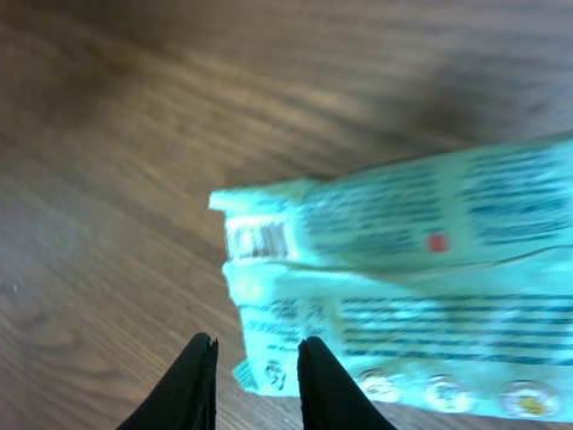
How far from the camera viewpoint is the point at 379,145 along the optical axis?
0.443 feet

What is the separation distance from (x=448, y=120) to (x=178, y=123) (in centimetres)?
10.8

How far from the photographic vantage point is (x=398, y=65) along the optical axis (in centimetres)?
13.0

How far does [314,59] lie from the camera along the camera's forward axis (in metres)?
0.140

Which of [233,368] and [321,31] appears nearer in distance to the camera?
[321,31]

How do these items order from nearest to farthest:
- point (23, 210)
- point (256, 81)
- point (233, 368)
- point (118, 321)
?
point (256, 81)
point (233, 368)
point (118, 321)
point (23, 210)

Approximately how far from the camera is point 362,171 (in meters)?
0.137

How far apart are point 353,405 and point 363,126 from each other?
9.7 centimetres

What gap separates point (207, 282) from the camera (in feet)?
0.560

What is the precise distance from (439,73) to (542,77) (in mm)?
28

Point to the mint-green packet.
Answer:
(429, 287)

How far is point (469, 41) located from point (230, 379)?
6.27 inches

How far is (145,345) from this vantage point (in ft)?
0.625

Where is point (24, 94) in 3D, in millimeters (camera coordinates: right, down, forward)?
(-145, -66, 205)

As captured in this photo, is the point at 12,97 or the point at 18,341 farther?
the point at 18,341

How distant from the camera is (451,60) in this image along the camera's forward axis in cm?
12.3

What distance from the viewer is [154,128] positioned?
172 millimetres

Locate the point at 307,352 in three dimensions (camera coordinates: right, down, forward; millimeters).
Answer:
(5, 31, 87)
